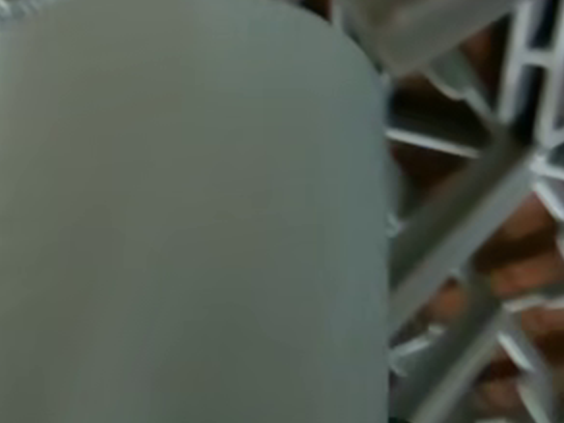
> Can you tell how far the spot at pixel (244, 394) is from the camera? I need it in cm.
7.2 cm
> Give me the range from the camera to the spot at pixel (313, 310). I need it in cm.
8.0 cm
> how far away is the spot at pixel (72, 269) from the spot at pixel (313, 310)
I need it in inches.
1.2 in
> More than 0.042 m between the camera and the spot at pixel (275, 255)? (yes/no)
yes
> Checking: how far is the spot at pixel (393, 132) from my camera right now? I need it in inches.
7.5 in
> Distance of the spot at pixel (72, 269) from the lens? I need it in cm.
7.1 cm
